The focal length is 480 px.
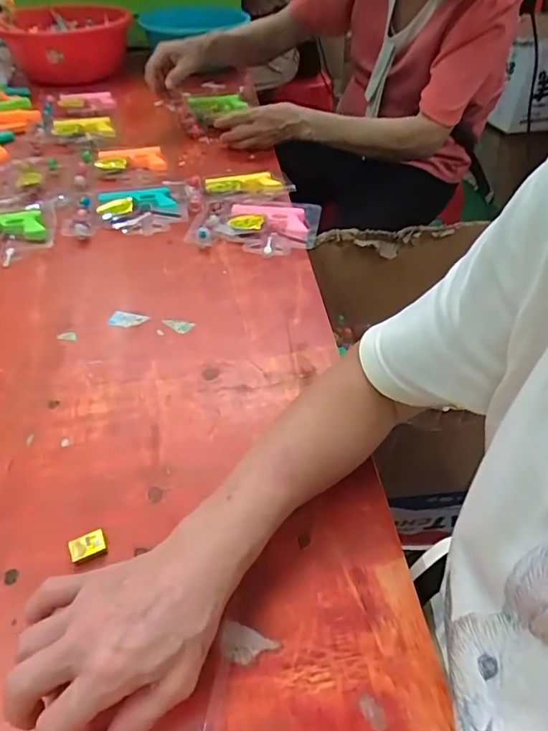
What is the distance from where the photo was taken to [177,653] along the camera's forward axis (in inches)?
10.67

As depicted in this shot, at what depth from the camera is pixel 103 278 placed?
60.6 cm

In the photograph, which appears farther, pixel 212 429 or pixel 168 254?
pixel 168 254

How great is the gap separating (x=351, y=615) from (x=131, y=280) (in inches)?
18.04

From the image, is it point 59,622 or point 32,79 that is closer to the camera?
point 59,622

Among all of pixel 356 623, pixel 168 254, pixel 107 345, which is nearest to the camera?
pixel 356 623

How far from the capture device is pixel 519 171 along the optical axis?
1.97m

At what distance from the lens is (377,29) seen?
106.4 cm

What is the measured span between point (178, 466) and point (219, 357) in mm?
136

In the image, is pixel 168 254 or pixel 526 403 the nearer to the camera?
pixel 526 403

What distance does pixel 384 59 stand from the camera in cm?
96.1

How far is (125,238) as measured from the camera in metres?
0.67

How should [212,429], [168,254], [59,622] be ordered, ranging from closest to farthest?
1. [59,622]
2. [212,429]
3. [168,254]

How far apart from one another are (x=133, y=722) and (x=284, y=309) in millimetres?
419

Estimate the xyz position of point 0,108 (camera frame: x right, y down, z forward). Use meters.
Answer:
(-0.532, -0.500, 0.930)

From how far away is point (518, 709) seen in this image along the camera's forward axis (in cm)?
24.3

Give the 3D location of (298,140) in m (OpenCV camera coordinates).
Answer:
(0.046, -0.419, 0.892)

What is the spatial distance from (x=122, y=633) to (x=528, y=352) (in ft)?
0.91

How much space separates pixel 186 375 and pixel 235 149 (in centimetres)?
54.4

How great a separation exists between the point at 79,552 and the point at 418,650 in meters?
0.25

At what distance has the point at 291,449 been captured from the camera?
1.134ft

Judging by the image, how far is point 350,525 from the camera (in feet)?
1.26

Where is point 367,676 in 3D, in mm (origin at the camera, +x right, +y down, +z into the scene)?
(61, 203, 312)
